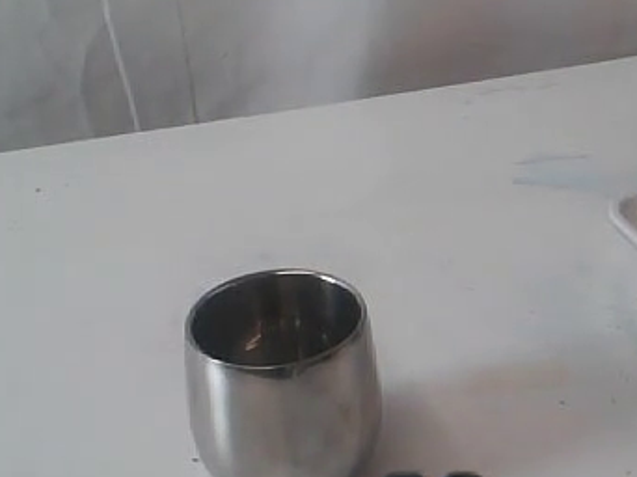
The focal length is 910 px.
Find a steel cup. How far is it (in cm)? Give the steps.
Pixel: (282, 384)
Endpoints: (187, 397), (378, 383)
Size in the image = sqrt((378 - 187)^2 + (397 - 383)^2) = 192 px
Actual size ≈ 7.1 cm
Distance from the camera = focal length * actual size / size in the image = 910 * 7.1 / 192 = 33.7 cm
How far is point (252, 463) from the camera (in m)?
0.331
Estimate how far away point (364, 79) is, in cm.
79.7
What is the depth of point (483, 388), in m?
0.418
